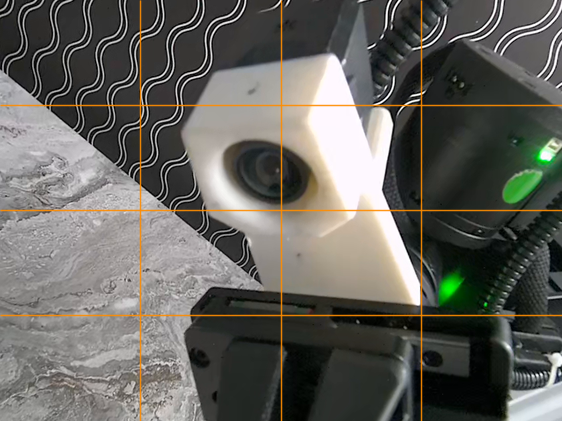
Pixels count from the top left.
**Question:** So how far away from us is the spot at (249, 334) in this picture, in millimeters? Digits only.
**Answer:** 136

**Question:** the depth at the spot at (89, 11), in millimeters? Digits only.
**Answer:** 615

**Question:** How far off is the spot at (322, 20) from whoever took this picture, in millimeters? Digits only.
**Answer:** 96

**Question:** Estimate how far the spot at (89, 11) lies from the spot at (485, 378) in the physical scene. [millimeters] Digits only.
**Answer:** 656

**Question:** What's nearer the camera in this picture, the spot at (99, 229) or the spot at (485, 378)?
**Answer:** spot at (485, 378)

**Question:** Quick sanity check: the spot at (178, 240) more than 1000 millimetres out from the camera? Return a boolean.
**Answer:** False

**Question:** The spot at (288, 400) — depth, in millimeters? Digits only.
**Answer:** 125

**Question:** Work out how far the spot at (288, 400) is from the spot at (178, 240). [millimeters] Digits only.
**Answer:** 501

